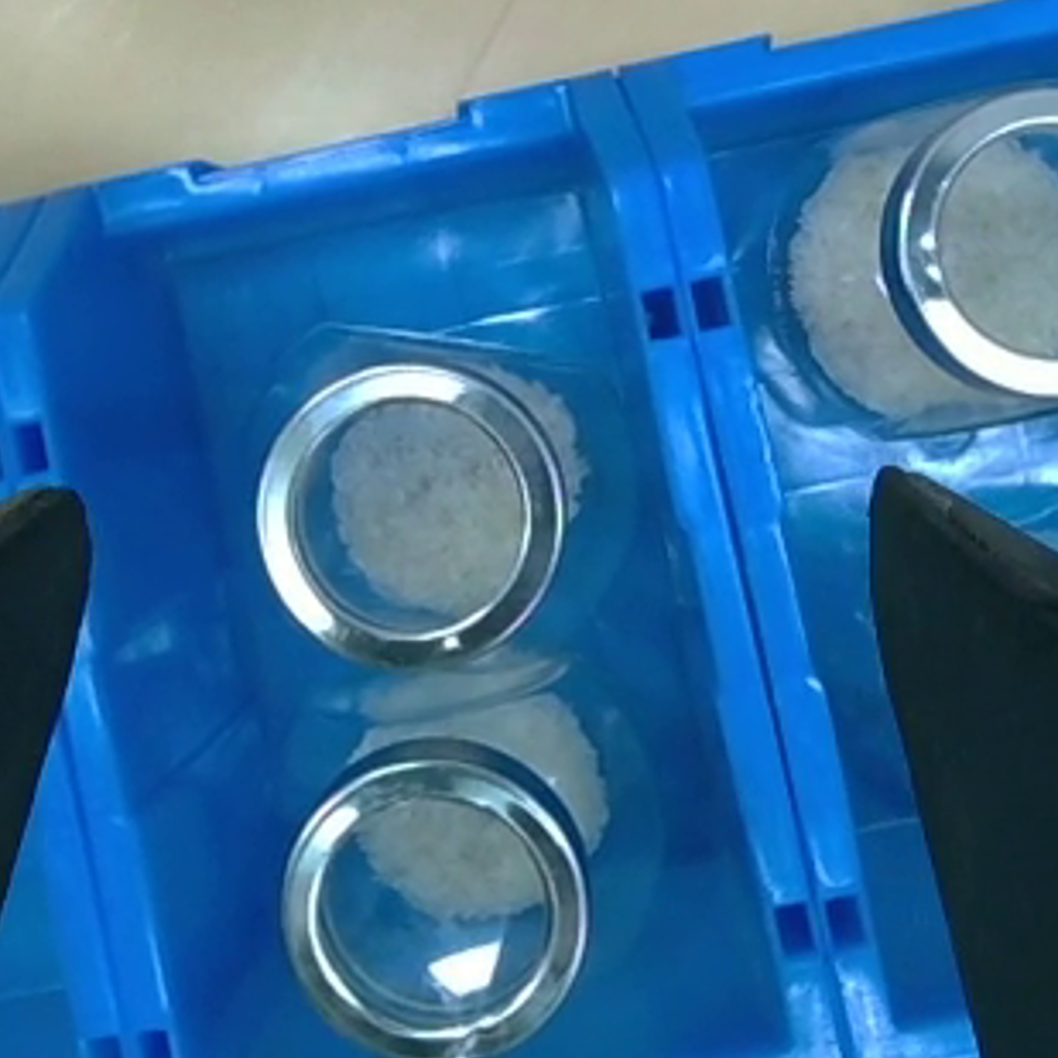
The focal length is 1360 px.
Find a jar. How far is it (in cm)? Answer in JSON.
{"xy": [998, 258], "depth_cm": 29.2}
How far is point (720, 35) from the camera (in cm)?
40.3
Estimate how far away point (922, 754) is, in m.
0.125
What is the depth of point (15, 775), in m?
0.131
